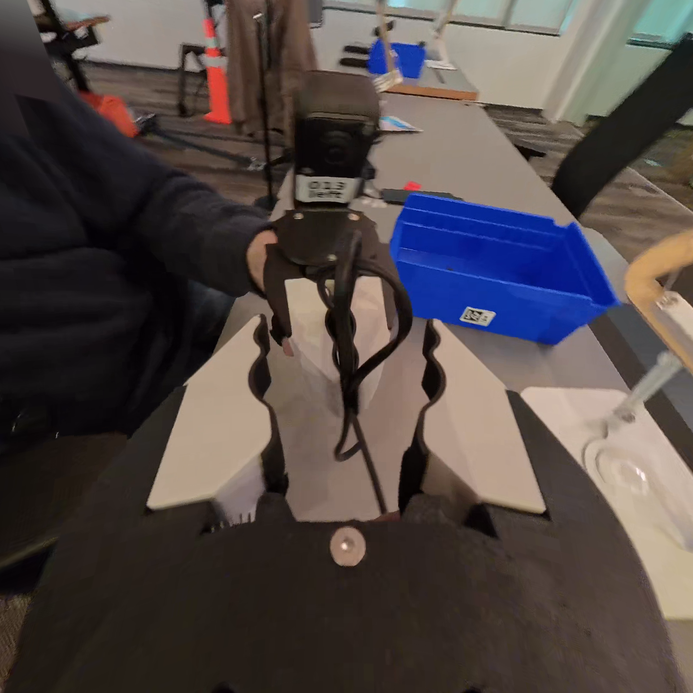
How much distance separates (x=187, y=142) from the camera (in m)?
2.55

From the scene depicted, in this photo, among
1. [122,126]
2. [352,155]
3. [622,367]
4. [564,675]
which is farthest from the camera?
[122,126]

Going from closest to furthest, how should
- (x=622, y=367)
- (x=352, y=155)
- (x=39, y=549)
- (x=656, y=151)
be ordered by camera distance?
(x=352, y=155), (x=39, y=549), (x=622, y=367), (x=656, y=151)

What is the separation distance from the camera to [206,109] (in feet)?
10.38

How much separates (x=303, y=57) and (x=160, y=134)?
6.097 ft

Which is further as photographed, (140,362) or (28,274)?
(140,362)

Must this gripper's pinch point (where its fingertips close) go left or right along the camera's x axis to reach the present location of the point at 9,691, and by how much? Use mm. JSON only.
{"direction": "left", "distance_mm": 45}

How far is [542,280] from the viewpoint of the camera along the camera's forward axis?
1.714ft

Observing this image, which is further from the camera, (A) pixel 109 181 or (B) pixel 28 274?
(A) pixel 109 181

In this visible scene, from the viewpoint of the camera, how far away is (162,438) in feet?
0.24

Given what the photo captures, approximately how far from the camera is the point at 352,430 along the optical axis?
0.33 meters

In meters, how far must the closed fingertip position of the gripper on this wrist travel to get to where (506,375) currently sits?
0.34

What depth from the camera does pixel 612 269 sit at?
0.59 meters

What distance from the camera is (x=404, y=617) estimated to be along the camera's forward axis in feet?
0.14

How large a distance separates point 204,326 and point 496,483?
49.8cm

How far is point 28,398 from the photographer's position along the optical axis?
0.23 m

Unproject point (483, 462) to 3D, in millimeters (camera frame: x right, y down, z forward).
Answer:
(32, 27, 68)

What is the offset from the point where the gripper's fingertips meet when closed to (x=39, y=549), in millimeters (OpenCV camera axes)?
(-209, 152, 45)

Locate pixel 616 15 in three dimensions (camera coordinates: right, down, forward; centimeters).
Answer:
(301.4, -369.1, 324.4)

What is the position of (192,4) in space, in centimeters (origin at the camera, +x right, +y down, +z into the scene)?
(-178.6, -397.1, 337.3)

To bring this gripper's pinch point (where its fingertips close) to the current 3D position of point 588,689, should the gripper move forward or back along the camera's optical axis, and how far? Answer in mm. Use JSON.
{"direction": "back", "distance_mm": 116}

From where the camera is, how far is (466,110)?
1.35 meters

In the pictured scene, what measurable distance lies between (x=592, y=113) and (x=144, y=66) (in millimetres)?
6018

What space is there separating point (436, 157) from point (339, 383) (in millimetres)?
1043

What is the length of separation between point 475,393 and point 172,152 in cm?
330.6

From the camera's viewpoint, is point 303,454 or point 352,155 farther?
point 303,454
